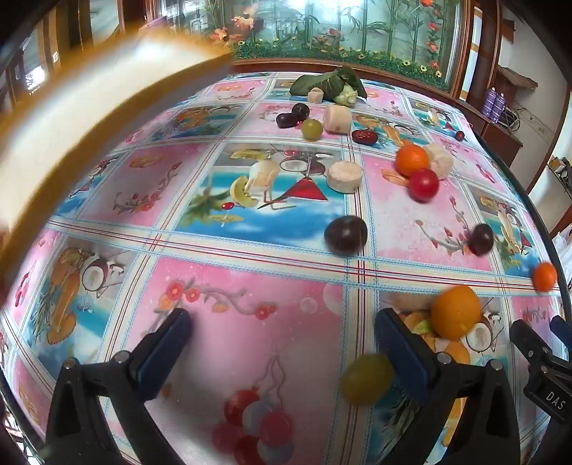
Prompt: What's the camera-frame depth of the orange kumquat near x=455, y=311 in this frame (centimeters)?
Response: 8.9

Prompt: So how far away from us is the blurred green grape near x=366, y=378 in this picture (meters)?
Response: 0.081

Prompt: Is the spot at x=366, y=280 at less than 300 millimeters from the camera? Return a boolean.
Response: true

